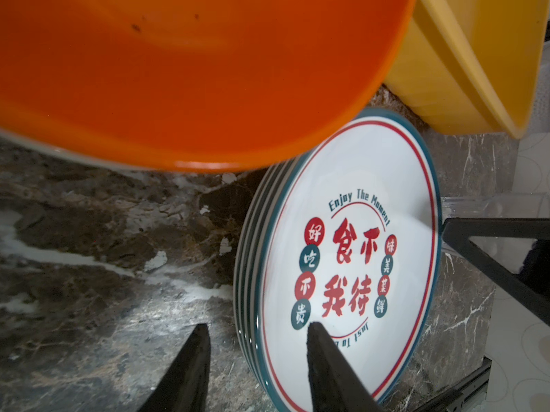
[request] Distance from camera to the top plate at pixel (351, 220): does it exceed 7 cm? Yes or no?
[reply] Yes.
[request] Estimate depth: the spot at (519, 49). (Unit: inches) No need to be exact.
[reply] 10 in.
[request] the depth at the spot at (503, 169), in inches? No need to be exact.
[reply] 19 in.
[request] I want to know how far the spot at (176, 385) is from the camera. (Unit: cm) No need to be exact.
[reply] 6 cm.
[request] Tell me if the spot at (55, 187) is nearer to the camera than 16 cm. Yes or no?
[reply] Yes.
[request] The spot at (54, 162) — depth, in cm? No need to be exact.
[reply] 9 cm.
